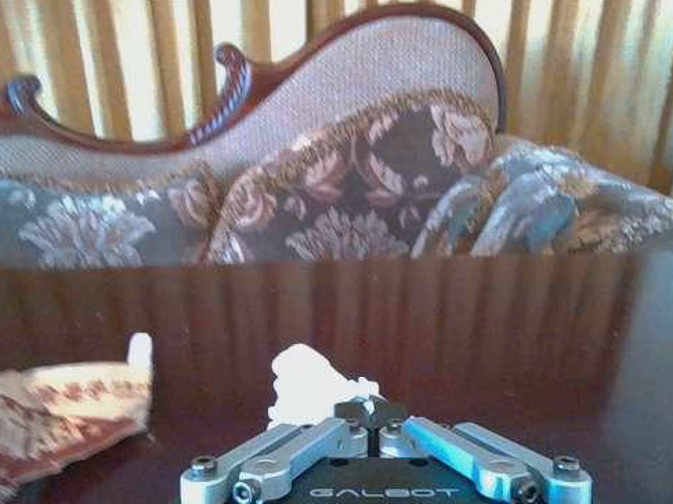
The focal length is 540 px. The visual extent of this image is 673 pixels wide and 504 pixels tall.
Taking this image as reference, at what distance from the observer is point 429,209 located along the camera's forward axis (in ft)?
4.549

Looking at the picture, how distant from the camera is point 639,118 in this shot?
2263 millimetres

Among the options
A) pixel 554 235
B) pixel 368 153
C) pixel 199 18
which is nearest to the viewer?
pixel 554 235

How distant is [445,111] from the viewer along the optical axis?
1371 mm

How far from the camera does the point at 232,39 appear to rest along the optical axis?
1997 millimetres

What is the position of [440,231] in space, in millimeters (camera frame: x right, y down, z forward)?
(217, -43, 1135)

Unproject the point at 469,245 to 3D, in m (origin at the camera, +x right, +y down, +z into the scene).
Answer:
(0.260, -0.013, 1.064)

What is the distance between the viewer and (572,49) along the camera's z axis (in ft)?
7.077

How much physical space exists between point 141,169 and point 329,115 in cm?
54.8

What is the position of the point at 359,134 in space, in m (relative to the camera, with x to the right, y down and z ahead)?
(0.059, -0.292, 1.372)

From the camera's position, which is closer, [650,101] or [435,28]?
[435,28]

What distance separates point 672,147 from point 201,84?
1.931 meters

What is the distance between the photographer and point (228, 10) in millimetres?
1965

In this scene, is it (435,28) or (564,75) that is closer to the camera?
(435,28)

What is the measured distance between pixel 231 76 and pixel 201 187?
1.178ft

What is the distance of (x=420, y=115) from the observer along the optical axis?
1.364 meters

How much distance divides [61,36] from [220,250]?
1152mm

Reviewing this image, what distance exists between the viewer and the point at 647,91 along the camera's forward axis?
2227mm

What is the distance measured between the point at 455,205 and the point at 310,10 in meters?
1.182

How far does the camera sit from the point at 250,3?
77.41 inches

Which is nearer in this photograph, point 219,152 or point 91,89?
point 219,152

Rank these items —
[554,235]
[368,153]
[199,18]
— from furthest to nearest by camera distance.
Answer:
[199,18]
[368,153]
[554,235]

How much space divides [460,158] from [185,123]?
1.174 metres
